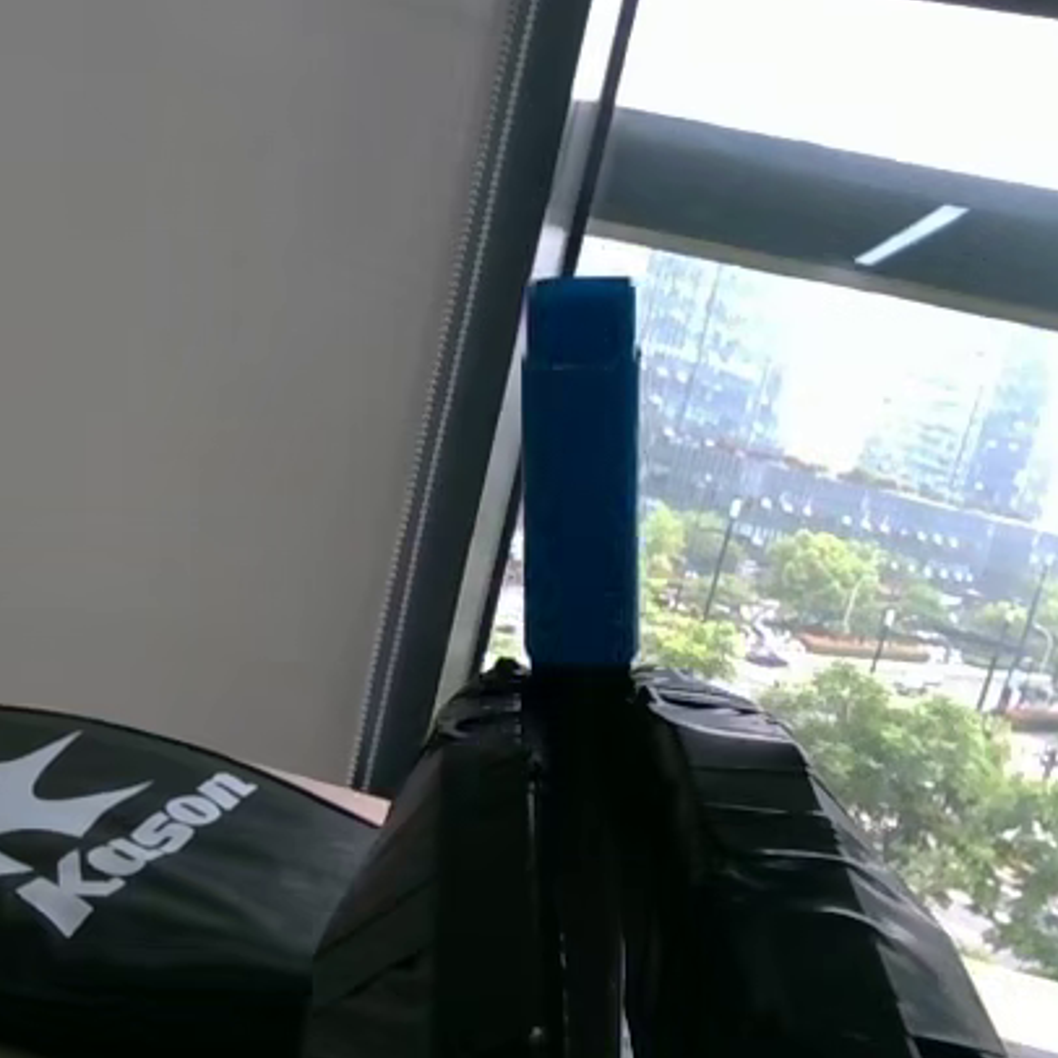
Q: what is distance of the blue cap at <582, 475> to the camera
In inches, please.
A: Roughly 3.6 in.
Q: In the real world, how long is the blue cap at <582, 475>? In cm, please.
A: My estimate is 3.4 cm.
